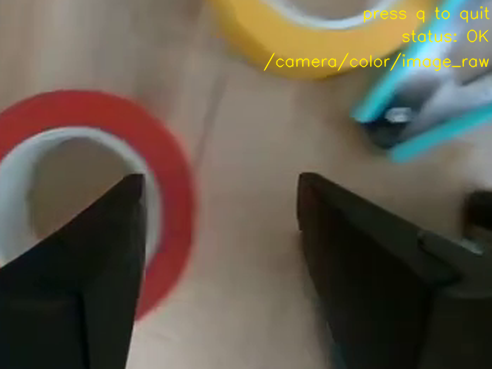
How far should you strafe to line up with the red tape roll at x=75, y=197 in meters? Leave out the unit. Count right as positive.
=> -0.042
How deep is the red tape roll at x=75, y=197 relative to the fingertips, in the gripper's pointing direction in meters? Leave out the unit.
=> 0.017
